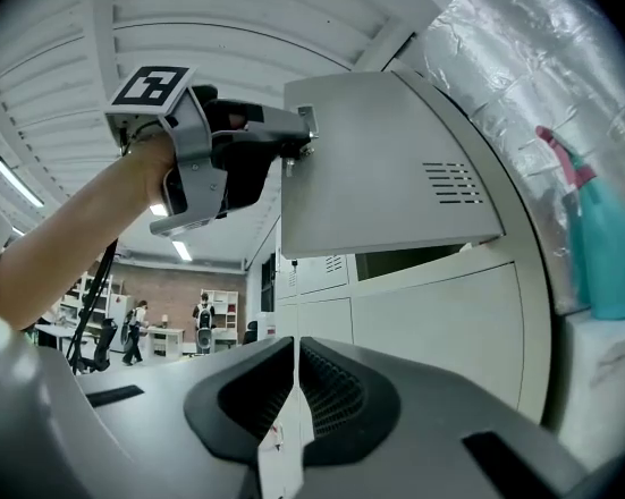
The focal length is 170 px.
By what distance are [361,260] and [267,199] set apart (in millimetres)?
2300

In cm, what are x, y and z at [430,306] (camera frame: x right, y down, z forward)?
(16.4, 7.8, 20.9)

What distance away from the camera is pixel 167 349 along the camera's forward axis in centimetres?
310.6

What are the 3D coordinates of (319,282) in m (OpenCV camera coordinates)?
(0.020, 0.096, 0.485)

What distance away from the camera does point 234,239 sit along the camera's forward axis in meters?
3.499

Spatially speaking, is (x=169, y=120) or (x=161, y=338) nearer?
(x=169, y=120)

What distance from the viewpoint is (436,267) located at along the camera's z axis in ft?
0.695

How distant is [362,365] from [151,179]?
19.2 cm

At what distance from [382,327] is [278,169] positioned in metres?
2.028

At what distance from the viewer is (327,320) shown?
42.5cm

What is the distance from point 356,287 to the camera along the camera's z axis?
0.349m

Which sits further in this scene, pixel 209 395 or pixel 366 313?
pixel 366 313

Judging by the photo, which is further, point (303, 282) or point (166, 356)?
point (166, 356)

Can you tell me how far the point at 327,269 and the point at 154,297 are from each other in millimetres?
5518

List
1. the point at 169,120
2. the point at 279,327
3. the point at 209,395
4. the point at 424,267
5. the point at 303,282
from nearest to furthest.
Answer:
the point at 209,395, the point at 169,120, the point at 424,267, the point at 303,282, the point at 279,327

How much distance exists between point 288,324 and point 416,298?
0.544 meters

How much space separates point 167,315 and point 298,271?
5.144m

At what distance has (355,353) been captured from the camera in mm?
80

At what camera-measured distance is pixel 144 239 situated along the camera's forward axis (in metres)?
2.841

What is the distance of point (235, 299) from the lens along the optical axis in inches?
171.09

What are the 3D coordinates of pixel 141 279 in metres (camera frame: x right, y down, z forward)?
(-4.863, 0.849, 3.514)

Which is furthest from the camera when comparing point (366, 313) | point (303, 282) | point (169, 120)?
point (303, 282)

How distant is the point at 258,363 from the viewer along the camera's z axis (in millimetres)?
65
